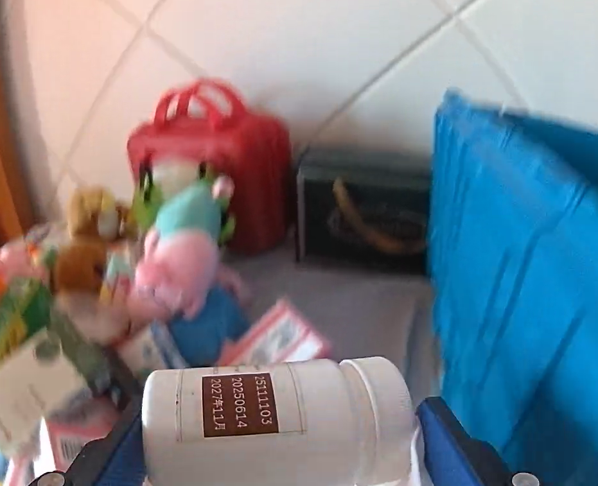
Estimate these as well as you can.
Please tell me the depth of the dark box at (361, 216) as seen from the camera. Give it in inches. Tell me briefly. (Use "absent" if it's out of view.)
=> Maybe 23 inches.
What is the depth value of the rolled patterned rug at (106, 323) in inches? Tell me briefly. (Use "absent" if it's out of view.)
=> absent
